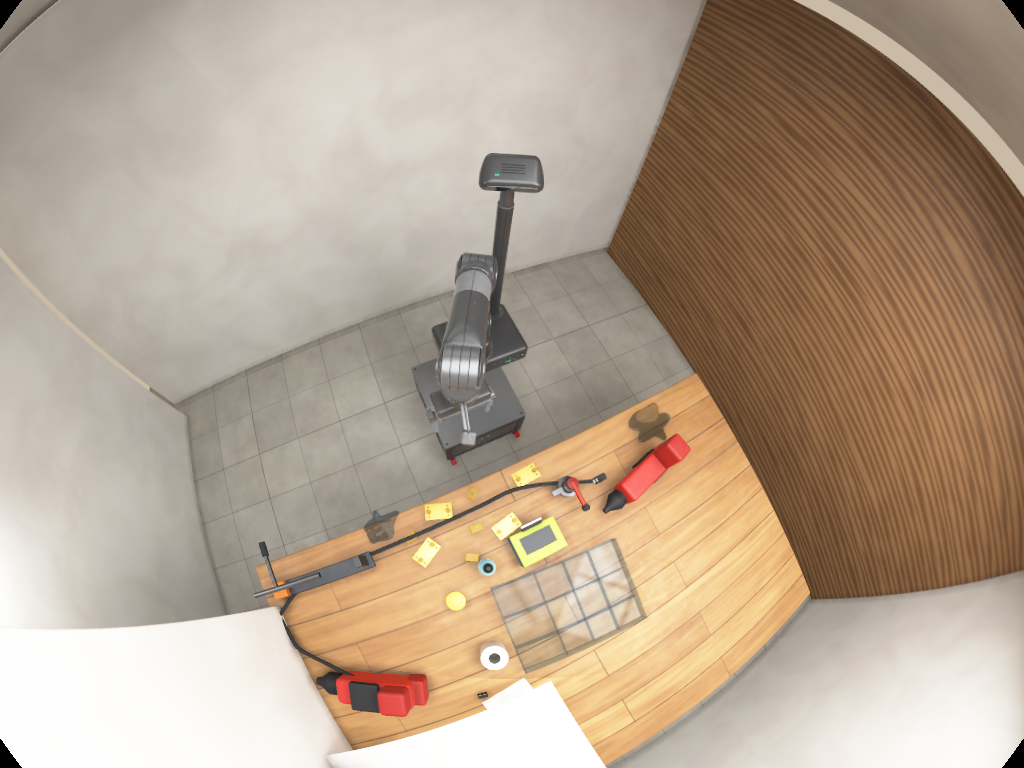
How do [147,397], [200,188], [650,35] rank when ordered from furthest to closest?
[147,397]
[650,35]
[200,188]

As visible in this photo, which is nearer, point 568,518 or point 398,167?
point 568,518

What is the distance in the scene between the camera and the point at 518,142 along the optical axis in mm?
1730

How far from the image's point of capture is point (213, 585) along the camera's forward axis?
4.960 ft

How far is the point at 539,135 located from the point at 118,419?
278.1 centimetres

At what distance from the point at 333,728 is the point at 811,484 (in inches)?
108.93

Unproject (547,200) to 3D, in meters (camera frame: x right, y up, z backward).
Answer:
(0.231, 1.193, -2.236)

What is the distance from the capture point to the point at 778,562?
1285 millimetres

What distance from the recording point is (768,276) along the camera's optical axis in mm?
1691

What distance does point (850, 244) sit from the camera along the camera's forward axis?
1.15 meters

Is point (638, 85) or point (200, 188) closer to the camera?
point (200, 188)

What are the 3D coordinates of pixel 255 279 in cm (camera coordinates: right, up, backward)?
(-139.5, 56.8, -165.7)

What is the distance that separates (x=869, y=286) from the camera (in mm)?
1136

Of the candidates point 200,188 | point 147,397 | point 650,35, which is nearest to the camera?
point 200,188

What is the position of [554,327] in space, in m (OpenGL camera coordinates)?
(0.296, 0.394, -2.586)

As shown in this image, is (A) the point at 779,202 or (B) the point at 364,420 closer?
(A) the point at 779,202

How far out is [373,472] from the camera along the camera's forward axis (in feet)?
6.63

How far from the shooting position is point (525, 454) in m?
2.17

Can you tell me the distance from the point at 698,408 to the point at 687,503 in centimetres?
44.9

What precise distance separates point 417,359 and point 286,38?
6.395 feet

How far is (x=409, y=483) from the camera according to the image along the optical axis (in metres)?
2.02

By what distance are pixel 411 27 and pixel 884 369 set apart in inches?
101.15

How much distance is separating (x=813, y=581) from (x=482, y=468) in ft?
8.43
